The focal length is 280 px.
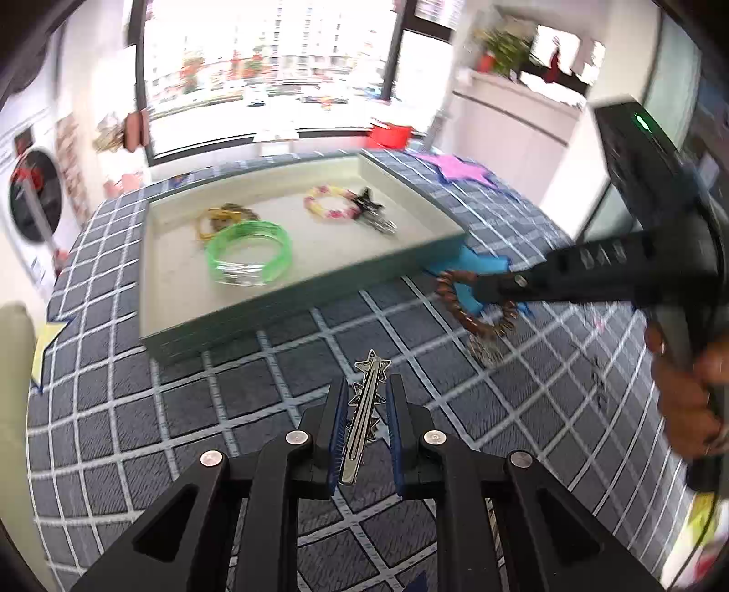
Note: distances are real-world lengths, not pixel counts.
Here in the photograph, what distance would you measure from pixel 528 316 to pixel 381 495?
0.204m

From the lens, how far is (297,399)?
0.161m

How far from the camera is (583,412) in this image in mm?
176

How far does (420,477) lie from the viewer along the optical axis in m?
0.068

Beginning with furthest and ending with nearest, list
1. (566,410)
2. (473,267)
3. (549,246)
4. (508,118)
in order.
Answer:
(508,118) → (549,246) → (473,267) → (566,410)

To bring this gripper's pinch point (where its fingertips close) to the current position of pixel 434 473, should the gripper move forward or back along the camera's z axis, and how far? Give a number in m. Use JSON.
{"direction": "back", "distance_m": 0.062}

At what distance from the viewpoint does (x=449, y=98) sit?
163.4 centimetres

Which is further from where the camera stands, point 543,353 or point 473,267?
point 473,267

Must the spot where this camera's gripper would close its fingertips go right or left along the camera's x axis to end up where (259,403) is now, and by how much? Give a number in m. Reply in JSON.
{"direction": "left", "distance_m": 0.065}

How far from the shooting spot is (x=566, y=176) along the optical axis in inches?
40.50

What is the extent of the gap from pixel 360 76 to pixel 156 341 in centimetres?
220.2

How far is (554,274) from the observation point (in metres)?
0.101

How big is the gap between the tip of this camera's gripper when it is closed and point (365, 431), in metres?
0.023

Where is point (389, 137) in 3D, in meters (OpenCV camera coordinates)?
(0.150, -1.181, 1.649)

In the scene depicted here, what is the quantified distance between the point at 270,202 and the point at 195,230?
0.092 meters

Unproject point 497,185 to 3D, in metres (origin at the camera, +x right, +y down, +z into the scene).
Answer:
(0.251, -0.242, 0.462)

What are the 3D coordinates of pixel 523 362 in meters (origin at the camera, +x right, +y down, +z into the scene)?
(0.128, 0.042, 0.202)

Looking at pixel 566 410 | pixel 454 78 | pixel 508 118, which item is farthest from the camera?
pixel 454 78

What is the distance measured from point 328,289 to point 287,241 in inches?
2.56

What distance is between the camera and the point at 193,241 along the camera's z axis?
23.5 cm

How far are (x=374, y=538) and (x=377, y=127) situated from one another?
2.037 m

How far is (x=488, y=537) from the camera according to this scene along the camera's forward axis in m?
0.040

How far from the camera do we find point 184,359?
163mm

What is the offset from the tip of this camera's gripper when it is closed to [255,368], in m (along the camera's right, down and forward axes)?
(-0.072, 0.002, 0.039)

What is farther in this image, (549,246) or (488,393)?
(549,246)

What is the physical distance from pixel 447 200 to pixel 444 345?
0.817 ft

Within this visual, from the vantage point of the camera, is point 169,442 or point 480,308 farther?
point 480,308
